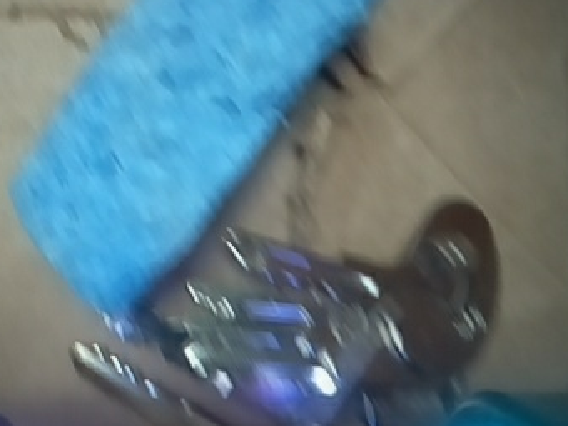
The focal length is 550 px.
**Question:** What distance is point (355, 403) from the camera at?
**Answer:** ~96 mm

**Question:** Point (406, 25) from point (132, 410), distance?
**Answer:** ~84 mm

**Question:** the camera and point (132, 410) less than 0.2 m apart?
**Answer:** yes

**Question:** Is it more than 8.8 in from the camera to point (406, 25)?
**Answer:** no

